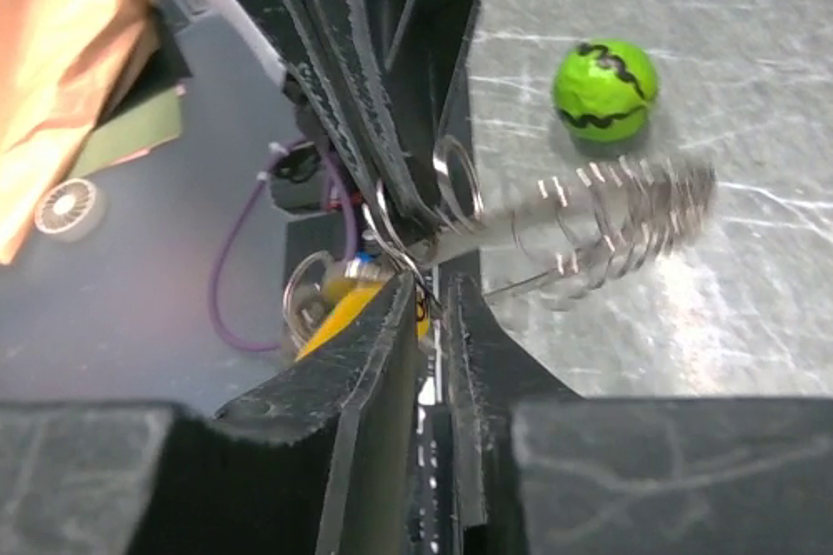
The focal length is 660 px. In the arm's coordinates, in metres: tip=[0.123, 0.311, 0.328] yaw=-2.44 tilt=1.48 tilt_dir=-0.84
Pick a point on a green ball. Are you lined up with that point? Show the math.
Green ball: at (605, 79)
Where the gripper would land if lowered straight down: (558, 516)
Offset right in the image ≈ 0.064 m
Offset up in the image ≈ 0.285 m
Image right, in the arm's axes = (cos(yaw), sin(yaw)) = (cos(-2.44), sin(-2.44)) = (-0.764, -0.645)
Image up, in the arm's axes = (-sin(yaw), cos(yaw)) = (0.645, -0.764)
Move = offset right × image right + offset up × image up = 0.064 × (-0.764, -0.645) + 0.285 × (0.645, -0.764) = (0.135, -0.259) m
New position = tip + move = (0.123, 0.311) + (0.135, -0.259) = (0.258, 0.052) m
Distance to move = √(0.135² + (-0.259)²) = 0.292 m
Lined up (within 0.02 m)? 0.292 ≥ 0.02, so no
